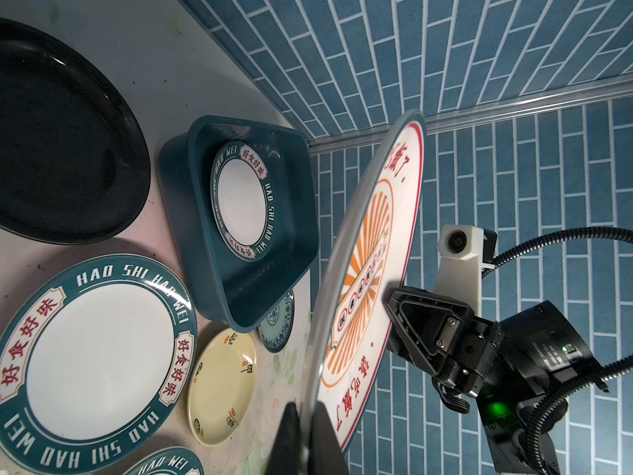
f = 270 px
From the viewpoint of this photo, the spot at (77, 363) is 21.2cm away.
Relative to the camera, the black plate at (36, 132) sits at a depth of 20.0cm.
The camera is separated from the spot at (560, 322) by 24.6cm.
Relative to the camera, the spot at (70, 388) sits at a depth of 20.5cm.
In camera coordinates, the spot at (404, 293) has a depth of 21.3cm.
The spot at (507, 151) appears at a camera distance of 67.8cm.
